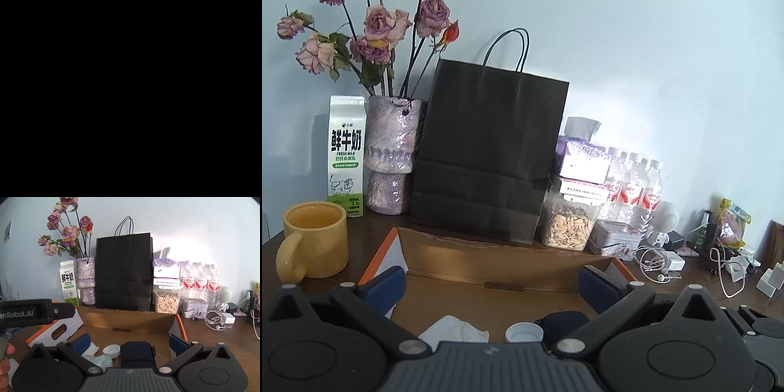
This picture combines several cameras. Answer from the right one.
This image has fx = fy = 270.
narrower than 30 centimeters, the black paper bag at (489, 148)? -> yes
Let me know the depth of the yellow mug at (315, 240). Report lengths in centimeters. -> 28.2
